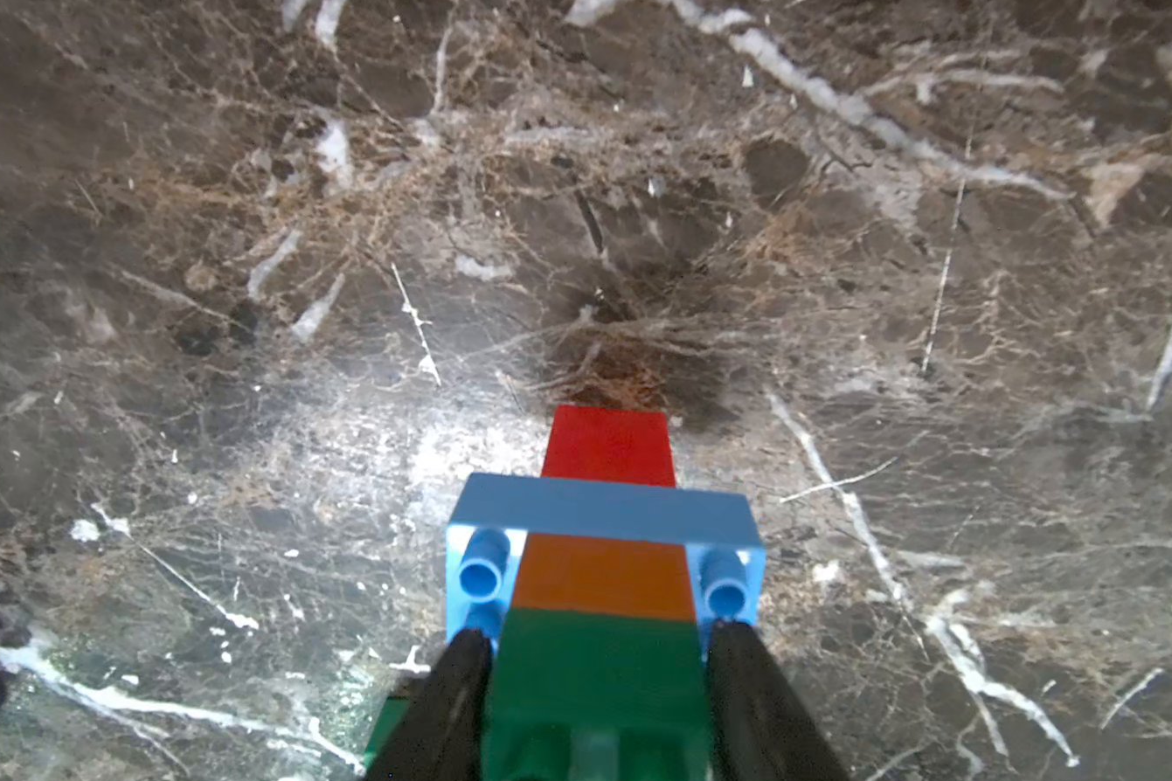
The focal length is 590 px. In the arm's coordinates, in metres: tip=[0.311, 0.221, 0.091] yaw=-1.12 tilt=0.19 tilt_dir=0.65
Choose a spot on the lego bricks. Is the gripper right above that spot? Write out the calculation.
Lego bricks: pixel (603, 571)
Going straight down, the gripper lands at: (607, 657)
Gap right in the image ≈ -0.002 m
Gap up in the image ≈ 0.005 m
Image right, in the arm's axes = (cos(yaw), sin(yaw)) = (cos(-1.12), sin(-1.12)) = (0.436, -0.900)
Image up, in the arm's axes = (-sin(yaw), cos(yaw)) = (0.900, 0.436)
Move = gap right · image right + gap up · image up = -0.002 · (0.436, -0.900) + 0.005 · (0.900, 0.436) = (0.004, 0.004) m
Goal = tip + move = (0.311, 0.221) + (0.004, 0.004) = (0.315, 0.225) m
Distance to move = √(0.004² + 0.004²) = 0.006 m
Lined up (within 0.02 m)? 0.006 < 0.02, so yes
